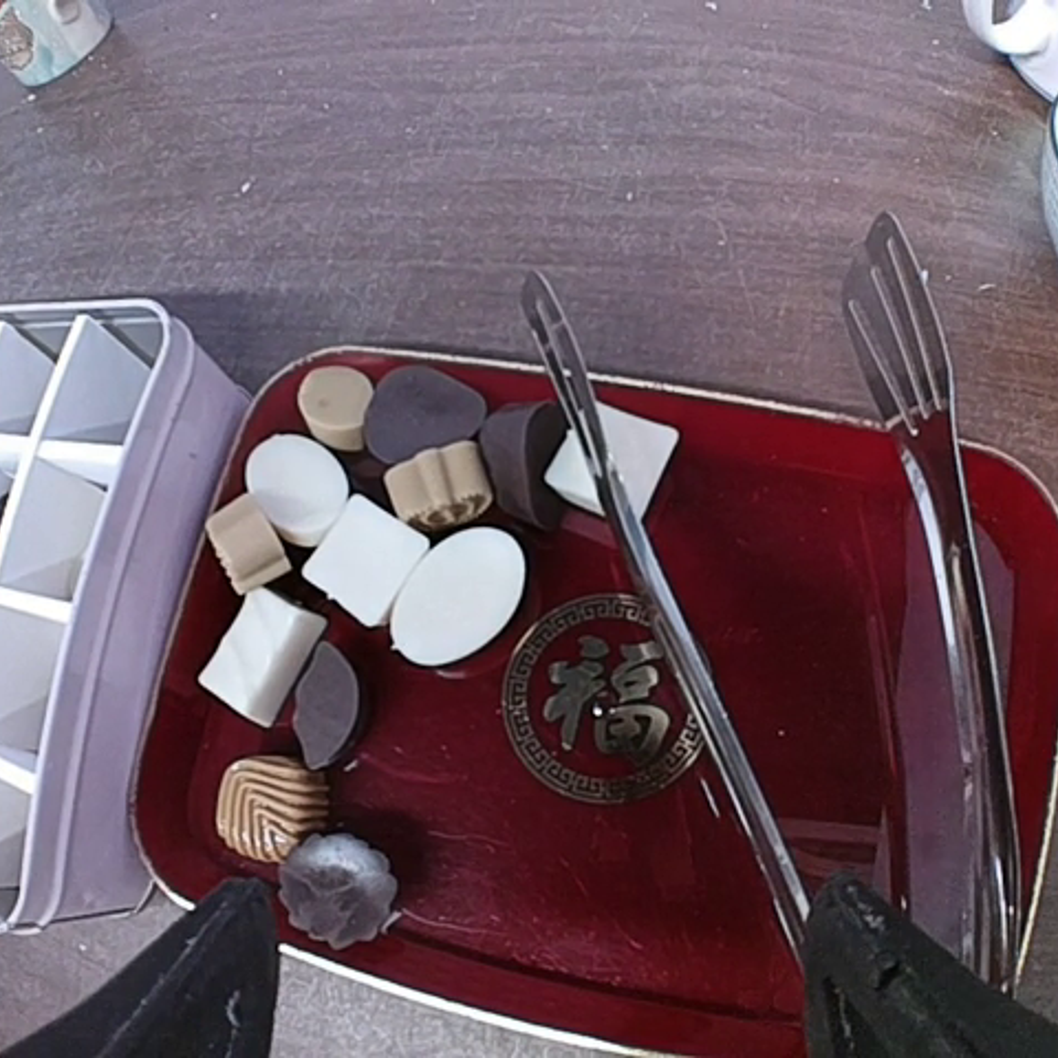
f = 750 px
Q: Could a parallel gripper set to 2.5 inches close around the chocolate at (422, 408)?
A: yes
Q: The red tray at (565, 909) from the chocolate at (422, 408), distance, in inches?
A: approximately 5.5 inches
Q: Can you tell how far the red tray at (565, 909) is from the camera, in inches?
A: approximately 6.8 inches
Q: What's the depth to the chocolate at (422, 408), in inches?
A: approximately 8.0 inches
